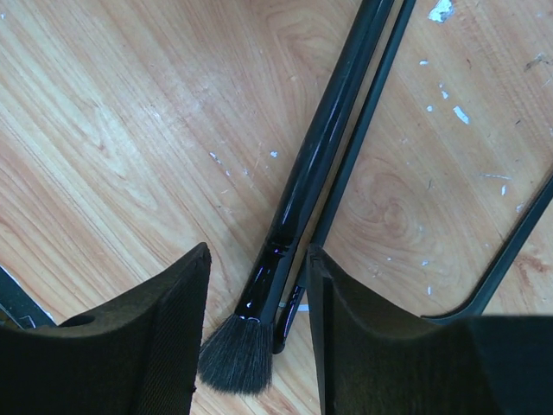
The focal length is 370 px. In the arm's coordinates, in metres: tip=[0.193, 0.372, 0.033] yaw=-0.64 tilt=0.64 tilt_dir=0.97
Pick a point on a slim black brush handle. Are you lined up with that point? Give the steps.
Slim black brush handle: at (346, 163)
Spot straight below the gripper: (261, 241)
Offset right in the picture ≈ 0.036 m
Offset up in the picture ≈ 0.034 m
Picture right, in the arm's axes = (cos(yaw), sin(yaw)) = (cos(-0.64), sin(-0.64)) = (0.802, -0.597)
Picture up, in the arm's axes = (-sin(yaw), cos(yaw)) = (0.597, 0.802)
Move = offset right × picture right + offset up × picture up = 0.036 × (0.802, -0.597) + 0.034 × (0.597, 0.802) = (0.049, 0.006) m
New position = tip + move = (0.193, 0.372) + (0.049, 0.006) = (0.242, 0.378) m
Distance to move = √(0.049² + 0.006²) = 0.049 m
Lined up (within 0.02 m)? 0.049 ≥ 0.02, so no
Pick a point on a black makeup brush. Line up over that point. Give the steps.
Black makeup brush: at (235, 358)
Spot straight below the gripper: (261, 241)
Offset right in the picture ≈ -0.013 m
Offset up in the picture ≈ -0.058 m
Picture right, in the arm's axes = (cos(yaw), sin(yaw)) = (cos(-0.64), sin(-0.64)) = (0.802, -0.597)
Picture up, in the arm's axes = (-sin(yaw), cos(yaw)) = (0.597, 0.802)
Move = offset right × picture right + offset up × picture up = -0.013 × (0.802, -0.597) + (-0.058) × (0.597, 0.802) = (-0.045, -0.039) m
New position = tip + move = (0.193, 0.372) + (-0.045, -0.039) = (0.148, 0.333) m
Distance to move = √((-0.045)² + (-0.039)²) = 0.060 m
Lined up before the move (within 0.02 m)? 0.060 ≥ 0.02, so no
